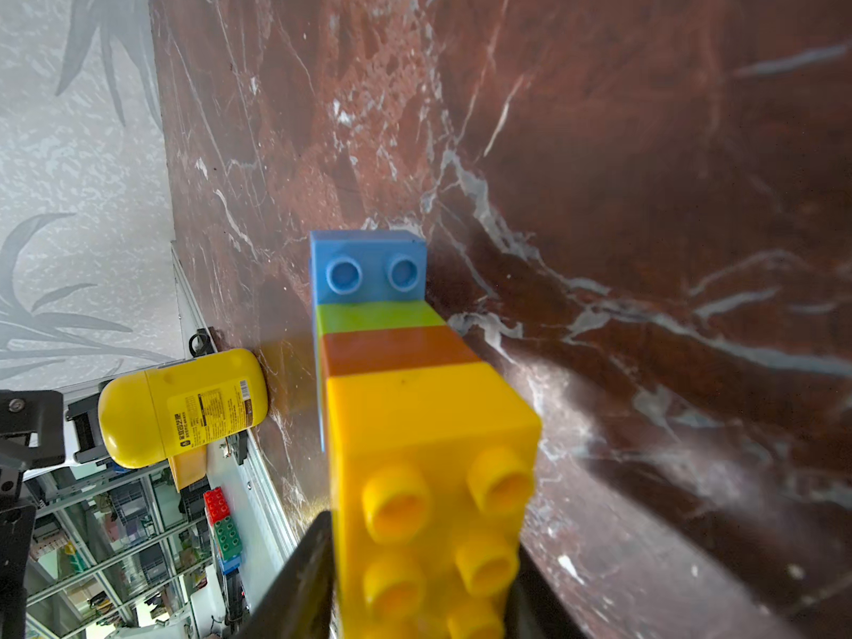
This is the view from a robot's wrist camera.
Measured against the claw, the yellow cylinder at (185, 406) lies left.
The along-axis distance from the fingertips to the yellow cylinder at (185, 406) works out to 170 millimetres.
